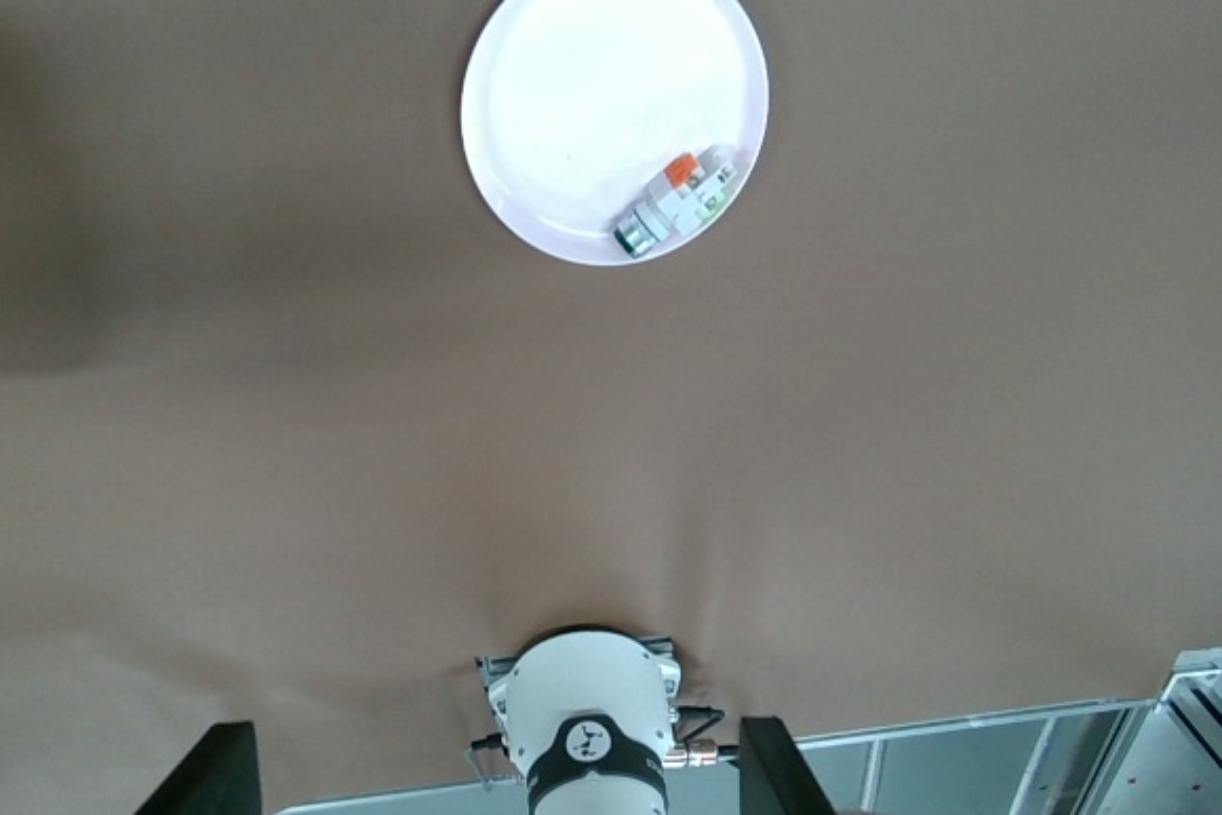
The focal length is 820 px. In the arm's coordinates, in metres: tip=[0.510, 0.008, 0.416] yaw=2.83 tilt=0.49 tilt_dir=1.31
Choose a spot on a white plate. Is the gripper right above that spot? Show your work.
White plate: at (616, 64)
Going straight down, the gripper lands at: (506, 150)
Error right in the image ≈ 0.066 m
Error up in the image ≈ 0.049 m
Image right, in the arm's axes = (cos(yaw), sin(yaw)) = (cos(2.83), sin(2.83)) = (-0.952, 0.307)
Image up, in the arm's axes = (-sin(yaw), cos(yaw)) = (-0.307, -0.952)
Move = error right × image right + error up × image up = 0.066 × (-0.952, 0.307) + 0.049 × (-0.307, -0.952) = (-0.078, -0.026) m
New position = tip + move = (0.510, 0.008) + (-0.078, -0.026) = (0.432, -0.018) m
Length of the move = √((-0.078)² + (-0.026)²) = 0.082 m
Lined up (within 0.02 m)? 0.082 ≥ 0.02, so no
